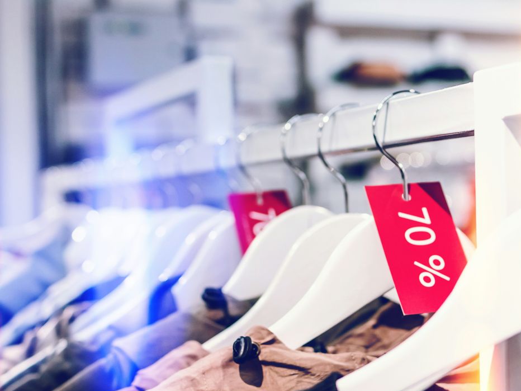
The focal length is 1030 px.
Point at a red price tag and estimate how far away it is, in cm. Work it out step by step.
Position in the image: (418, 244)
Edge pixels: (400, 184), (435, 311)
Size in the image = sqrt((435 - 400)^2 + (311 - 184)^2) = 132 px
Real size: about 9.5 cm
Distance from the camera = focal length * real size / size in the image = 1030 * 9.5 / 132 = 74.1 cm
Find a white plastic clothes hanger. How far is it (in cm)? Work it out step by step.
Position in the image: (339, 284)
Edge pixels: (291, 347), (403, 168)
Size in the image = sqrt((403 - 291)^2 + (347 - 168)^2) = 211 px
Real size: about 15.7 cm
Distance from the camera = focal length * real size / size in the image = 1030 * 15.7 / 211 = 76.6 cm
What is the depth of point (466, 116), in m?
0.69
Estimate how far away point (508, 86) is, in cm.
65.7
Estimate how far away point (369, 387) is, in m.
0.62
